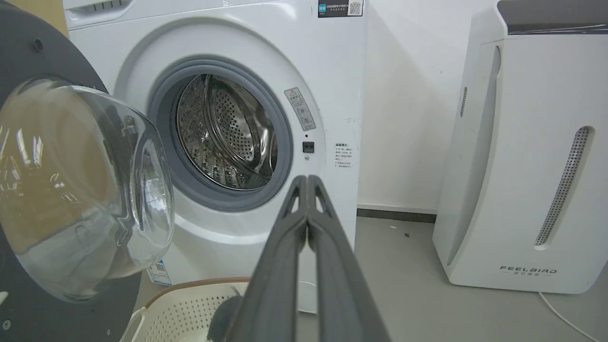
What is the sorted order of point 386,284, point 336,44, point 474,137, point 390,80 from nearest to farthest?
point 336,44
point 474,137
point 386,284
point 390,80

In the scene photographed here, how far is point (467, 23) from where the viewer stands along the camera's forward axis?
71.5 centimetres

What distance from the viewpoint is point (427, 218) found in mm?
974

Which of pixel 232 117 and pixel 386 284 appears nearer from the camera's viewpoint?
pixel 386 284

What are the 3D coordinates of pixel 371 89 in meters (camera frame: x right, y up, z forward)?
(0.246, 0.286, 0.843)

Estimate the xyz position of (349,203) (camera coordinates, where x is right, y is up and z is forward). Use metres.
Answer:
(0.091, -0.069, 0.458)

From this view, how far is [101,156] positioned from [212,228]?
35.5 centimetres

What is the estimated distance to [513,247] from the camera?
1.922 ft

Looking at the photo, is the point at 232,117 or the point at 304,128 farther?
the point at 232,117

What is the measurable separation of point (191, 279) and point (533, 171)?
89.8cm

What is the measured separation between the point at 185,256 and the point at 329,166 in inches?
18.76

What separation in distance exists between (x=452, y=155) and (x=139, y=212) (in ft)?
2.538

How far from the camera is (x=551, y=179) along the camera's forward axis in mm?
496

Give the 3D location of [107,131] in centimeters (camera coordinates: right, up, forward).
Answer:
(-25.1, 4.7, 29.1)

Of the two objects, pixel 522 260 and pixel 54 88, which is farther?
pixel 522 260

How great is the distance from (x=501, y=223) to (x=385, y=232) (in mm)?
434

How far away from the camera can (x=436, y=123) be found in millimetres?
838

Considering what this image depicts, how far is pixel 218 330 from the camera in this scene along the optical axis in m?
0.475

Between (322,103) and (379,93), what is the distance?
0.538 m

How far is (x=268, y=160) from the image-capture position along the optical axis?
0.882 meters

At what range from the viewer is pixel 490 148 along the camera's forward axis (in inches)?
20.49

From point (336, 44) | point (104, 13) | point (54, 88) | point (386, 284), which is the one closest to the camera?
point (54, 88)

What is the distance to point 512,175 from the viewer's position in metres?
0.514
